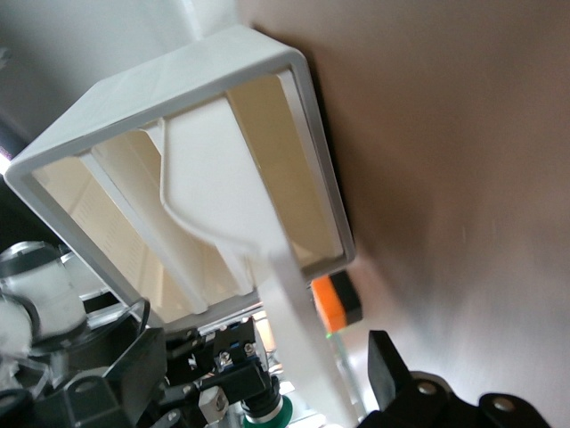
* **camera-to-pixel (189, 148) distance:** 26.9 cm
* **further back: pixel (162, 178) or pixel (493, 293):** pixel (162, 178)
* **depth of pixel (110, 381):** 11.2 cm
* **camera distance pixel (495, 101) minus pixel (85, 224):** -25.4 cm
